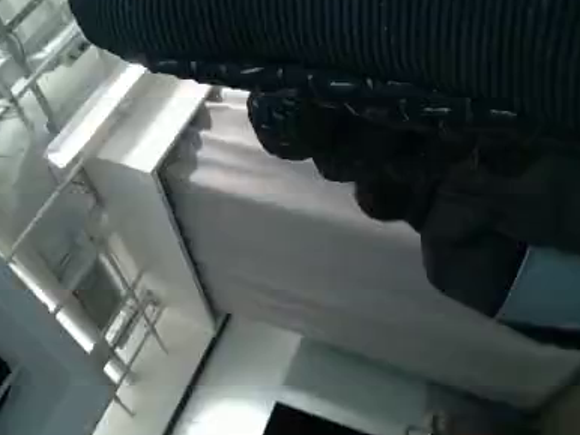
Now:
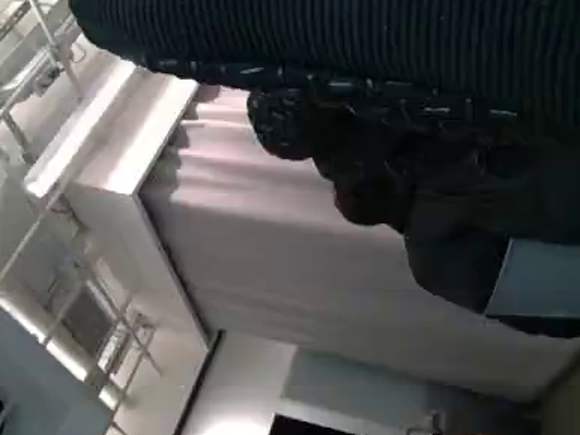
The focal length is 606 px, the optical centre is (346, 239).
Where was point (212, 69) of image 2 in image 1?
on the gripper
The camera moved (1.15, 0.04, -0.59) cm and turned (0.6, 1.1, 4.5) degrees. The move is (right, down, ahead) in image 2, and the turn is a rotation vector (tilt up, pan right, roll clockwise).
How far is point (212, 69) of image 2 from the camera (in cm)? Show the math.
In image 1: it moves with the camera, so can't triangulate
Depth ≈ 7.6 cm
